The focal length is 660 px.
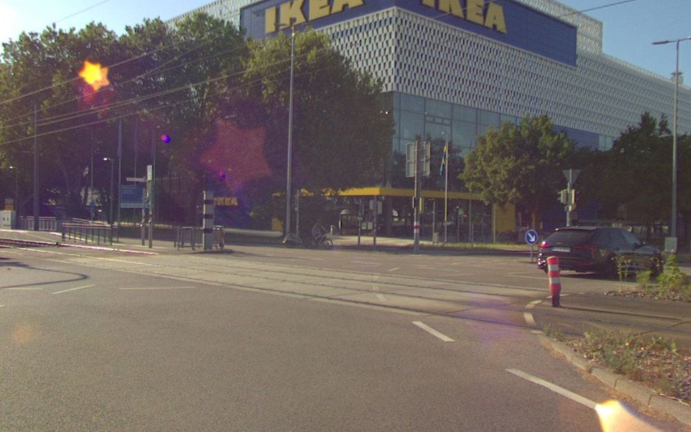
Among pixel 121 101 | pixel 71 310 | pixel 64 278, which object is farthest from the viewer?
pixel 121 101

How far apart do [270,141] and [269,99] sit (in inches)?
125

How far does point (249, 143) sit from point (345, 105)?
315 inches

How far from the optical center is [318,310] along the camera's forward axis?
34.4ft

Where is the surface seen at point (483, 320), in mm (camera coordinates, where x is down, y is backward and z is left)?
(1458, -9775, -1969)

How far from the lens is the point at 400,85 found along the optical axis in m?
70.8

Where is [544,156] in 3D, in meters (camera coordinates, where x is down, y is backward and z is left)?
(-4.73, -55.27, -16.02)

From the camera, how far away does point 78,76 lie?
198 feet

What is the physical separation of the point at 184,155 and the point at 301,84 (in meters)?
12.3

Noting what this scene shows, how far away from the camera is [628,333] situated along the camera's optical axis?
8.91 meters

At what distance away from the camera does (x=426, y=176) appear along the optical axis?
37423 millimetres

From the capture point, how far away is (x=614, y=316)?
10383 millimetres

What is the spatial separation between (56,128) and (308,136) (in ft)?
82.6

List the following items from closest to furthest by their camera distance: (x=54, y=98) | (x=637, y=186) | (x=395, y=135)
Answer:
(x=395, y=135), (x=54, y=98), (x=637, y=186)

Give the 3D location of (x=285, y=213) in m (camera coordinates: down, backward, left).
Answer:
(-0.19, -51.44, 4.71)

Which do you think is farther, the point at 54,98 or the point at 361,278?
the point at 54,98

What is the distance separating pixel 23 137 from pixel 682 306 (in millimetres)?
63029

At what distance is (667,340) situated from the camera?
8486 mm

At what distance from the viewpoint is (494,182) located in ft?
189

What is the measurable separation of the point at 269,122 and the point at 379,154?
34.3ft

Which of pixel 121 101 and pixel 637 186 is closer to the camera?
pixel 121 101

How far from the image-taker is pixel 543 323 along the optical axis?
962cm

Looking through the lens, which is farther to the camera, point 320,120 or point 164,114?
point 164,114
